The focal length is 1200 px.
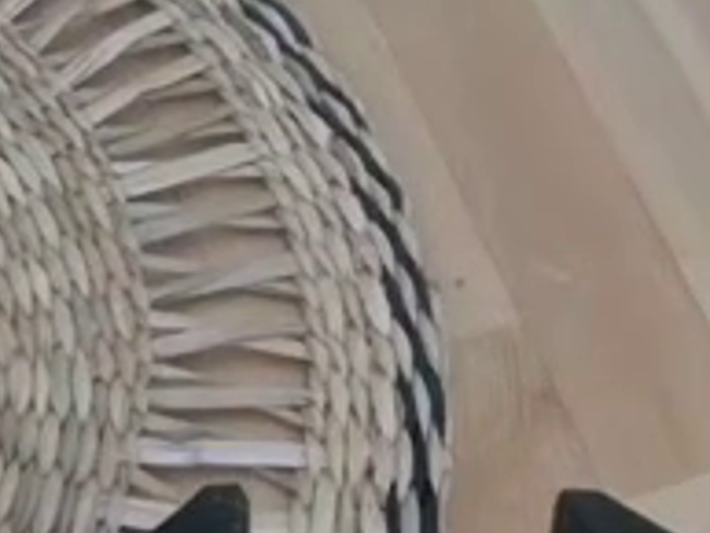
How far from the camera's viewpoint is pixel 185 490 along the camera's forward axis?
0.239 metres

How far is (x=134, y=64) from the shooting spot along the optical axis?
29.4 cm

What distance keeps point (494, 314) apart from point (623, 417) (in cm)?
3.8

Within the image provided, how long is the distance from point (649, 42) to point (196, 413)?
0.176m

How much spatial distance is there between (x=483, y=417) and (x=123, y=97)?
11.3cm

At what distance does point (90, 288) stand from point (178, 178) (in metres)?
0.036

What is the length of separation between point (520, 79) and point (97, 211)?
0.122 meters

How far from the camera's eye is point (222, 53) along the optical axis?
30.1 cm

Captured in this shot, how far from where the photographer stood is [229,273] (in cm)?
26.8

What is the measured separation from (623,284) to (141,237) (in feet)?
0.386

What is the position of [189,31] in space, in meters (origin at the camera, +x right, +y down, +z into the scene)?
(-0.041, -0.058, 0.302)

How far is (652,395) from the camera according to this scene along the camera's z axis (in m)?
0.282

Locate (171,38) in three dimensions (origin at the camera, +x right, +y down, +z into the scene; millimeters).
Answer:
(-46, -56, 300)

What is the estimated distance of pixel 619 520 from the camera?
100 millimetres

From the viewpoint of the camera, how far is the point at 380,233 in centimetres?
28.4

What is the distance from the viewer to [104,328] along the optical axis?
25.4cm

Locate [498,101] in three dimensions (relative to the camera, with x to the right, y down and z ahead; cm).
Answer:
(3.7, -4.3, 32.0)

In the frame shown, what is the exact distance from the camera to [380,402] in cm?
26.0
